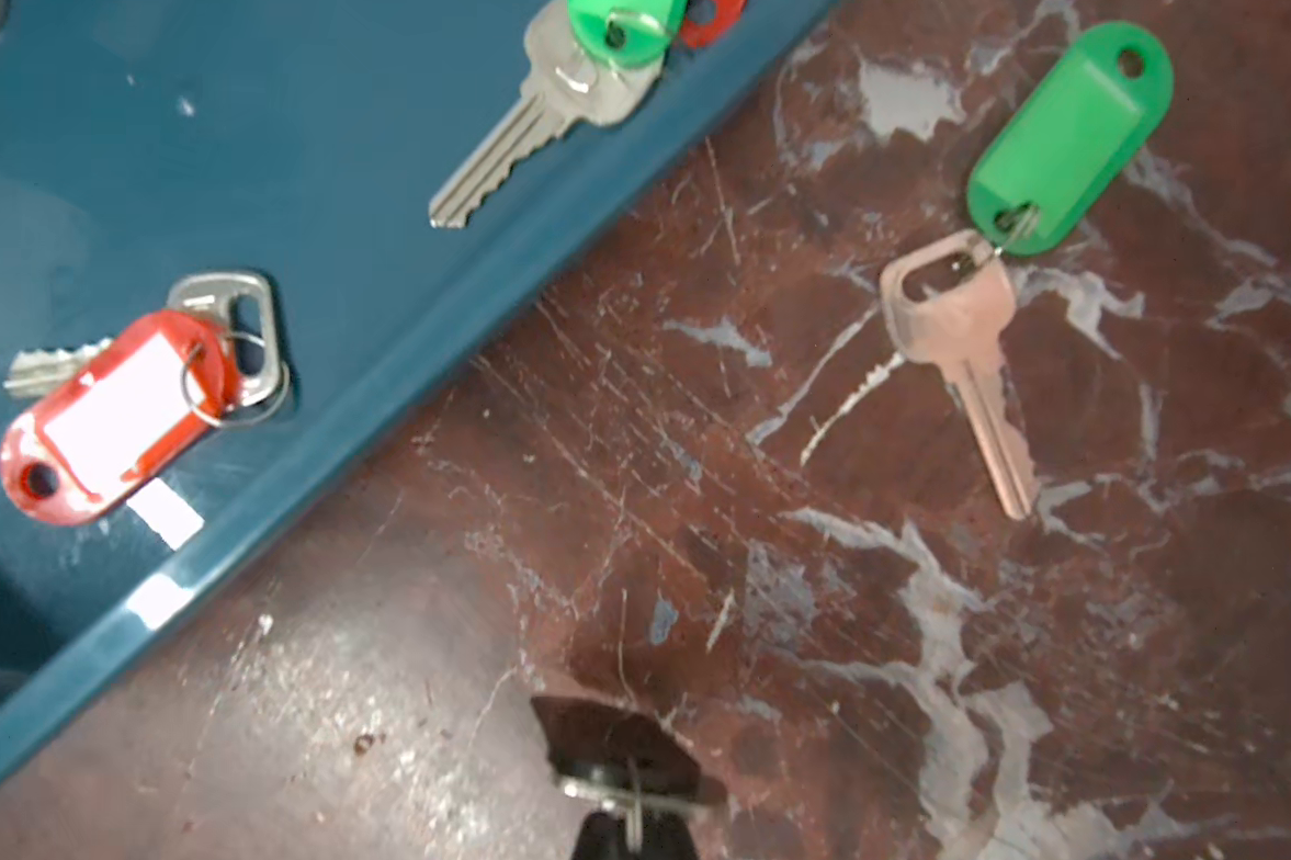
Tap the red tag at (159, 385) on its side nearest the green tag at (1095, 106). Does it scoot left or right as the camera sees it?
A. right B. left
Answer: B.
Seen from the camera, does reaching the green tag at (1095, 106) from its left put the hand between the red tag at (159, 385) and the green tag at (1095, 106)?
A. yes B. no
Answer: A.
